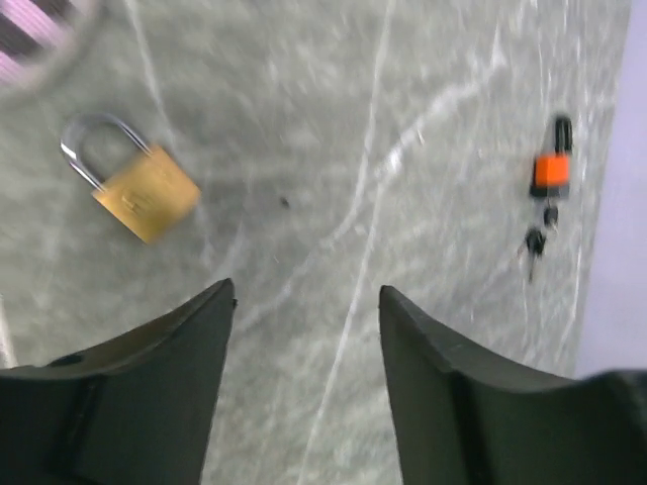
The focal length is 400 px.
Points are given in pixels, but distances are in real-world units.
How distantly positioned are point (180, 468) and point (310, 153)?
0.599ft

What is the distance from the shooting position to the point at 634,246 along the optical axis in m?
0.504

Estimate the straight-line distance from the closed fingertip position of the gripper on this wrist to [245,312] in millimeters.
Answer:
96

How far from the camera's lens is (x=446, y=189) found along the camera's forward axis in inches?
12.50

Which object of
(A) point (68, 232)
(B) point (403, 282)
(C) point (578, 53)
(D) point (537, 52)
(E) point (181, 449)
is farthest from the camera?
(C) point (578, 53)

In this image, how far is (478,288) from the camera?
37.3 cm

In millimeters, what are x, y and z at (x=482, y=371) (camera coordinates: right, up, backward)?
(29, -23, -71)

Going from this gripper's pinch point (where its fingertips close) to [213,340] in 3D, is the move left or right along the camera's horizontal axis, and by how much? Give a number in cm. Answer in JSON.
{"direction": "left", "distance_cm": 2.8}

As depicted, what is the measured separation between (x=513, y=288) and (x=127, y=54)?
1.291ft

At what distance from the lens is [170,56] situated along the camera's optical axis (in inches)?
7.26

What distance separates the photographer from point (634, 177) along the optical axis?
0.489 m

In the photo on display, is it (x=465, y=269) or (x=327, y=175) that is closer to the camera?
(x=327, y=175)

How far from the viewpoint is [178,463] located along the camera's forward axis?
0.095m

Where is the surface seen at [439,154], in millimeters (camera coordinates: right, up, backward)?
(90, 70, -305)

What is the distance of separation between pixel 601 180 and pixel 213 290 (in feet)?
1.751

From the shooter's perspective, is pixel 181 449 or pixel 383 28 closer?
pixel 181 449

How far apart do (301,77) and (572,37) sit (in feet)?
1.057

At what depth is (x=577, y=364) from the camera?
56.4 centimetres

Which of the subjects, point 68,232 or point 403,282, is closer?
point 68,232

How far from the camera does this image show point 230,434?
245mm

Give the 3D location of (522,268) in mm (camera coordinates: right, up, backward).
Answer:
(210, -24, -414)

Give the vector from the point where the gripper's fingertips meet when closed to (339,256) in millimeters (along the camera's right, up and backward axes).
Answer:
(17, 10, -118)

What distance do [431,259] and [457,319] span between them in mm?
78

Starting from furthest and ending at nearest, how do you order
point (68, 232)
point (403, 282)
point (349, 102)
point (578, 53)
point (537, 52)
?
point (578, 53), point (537, 52), point (403, 282), point (349, 102), point (68, 232)

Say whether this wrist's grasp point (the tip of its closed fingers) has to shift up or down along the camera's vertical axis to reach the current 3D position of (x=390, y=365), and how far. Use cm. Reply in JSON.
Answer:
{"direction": "down", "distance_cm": 2.0}

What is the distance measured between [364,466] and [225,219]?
24.4 cm

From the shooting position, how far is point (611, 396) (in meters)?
0.035
